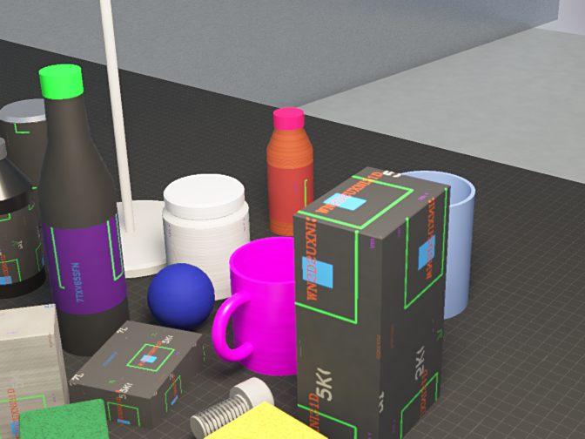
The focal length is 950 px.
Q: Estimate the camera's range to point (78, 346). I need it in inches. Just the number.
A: 30.3
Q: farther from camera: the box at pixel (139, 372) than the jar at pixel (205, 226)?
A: no
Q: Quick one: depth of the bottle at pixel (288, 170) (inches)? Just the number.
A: 36.6
